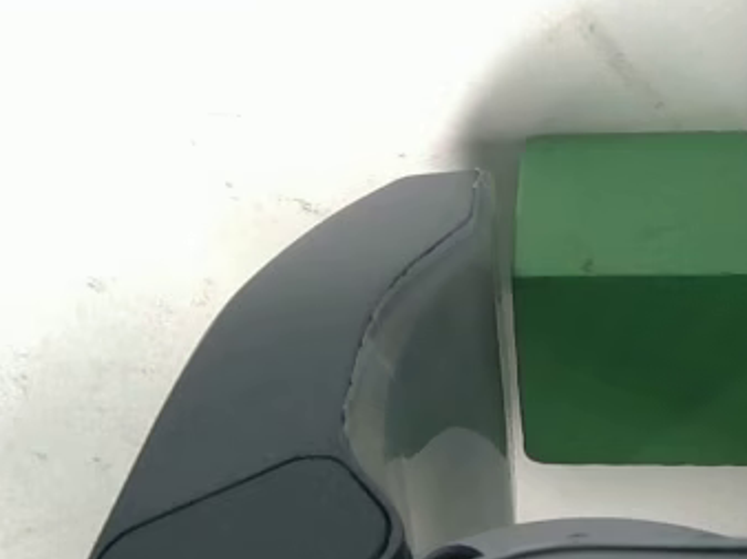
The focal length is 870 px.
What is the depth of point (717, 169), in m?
0.134
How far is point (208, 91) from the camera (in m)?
0.151
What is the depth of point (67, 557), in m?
0.245
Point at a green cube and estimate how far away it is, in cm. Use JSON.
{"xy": [659, 268], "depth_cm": 11.2}
